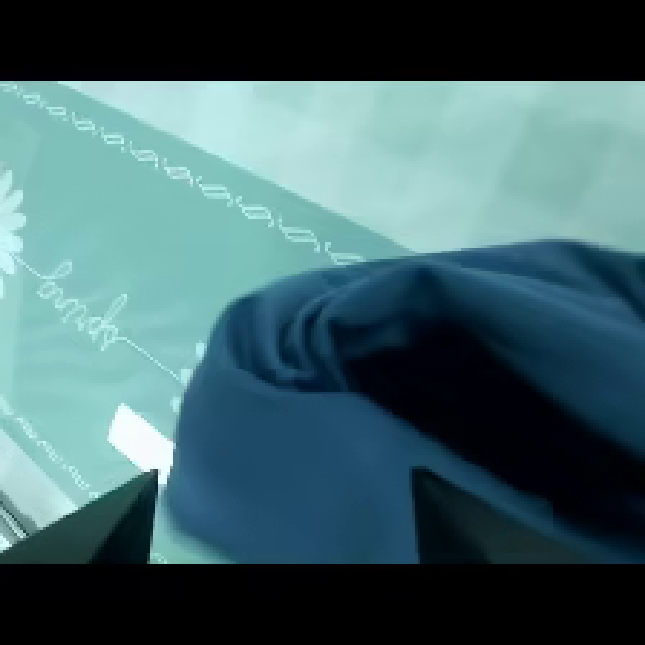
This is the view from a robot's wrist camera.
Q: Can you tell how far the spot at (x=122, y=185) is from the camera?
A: 46.3 cm.
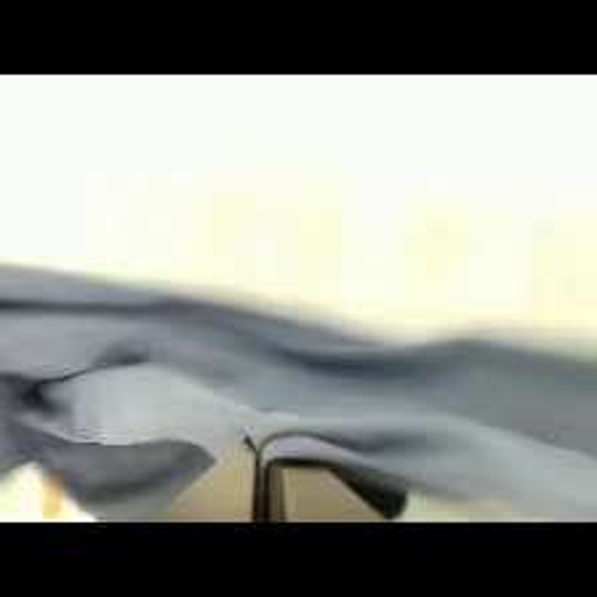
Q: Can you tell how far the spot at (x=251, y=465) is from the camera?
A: 16.7 cm.
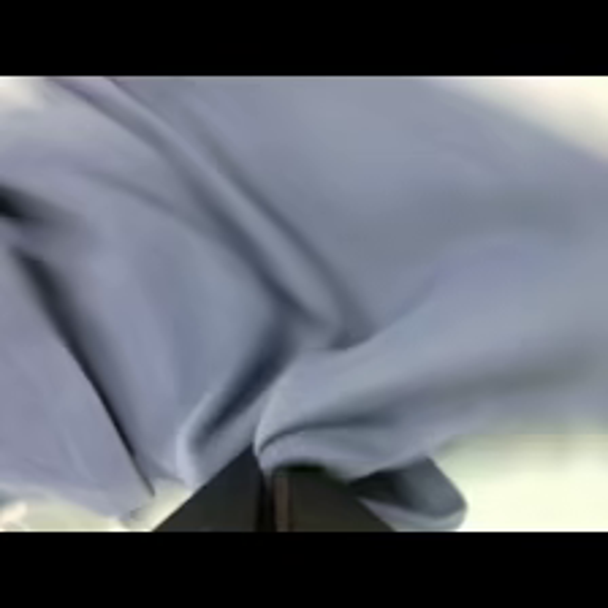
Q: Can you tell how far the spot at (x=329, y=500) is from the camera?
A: 14.7 cm.
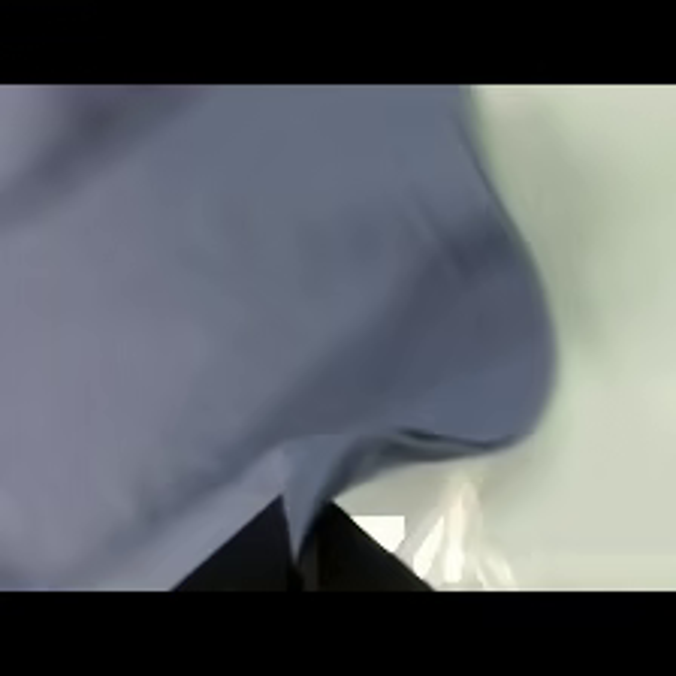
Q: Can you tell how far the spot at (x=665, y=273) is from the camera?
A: 15.5 cm.
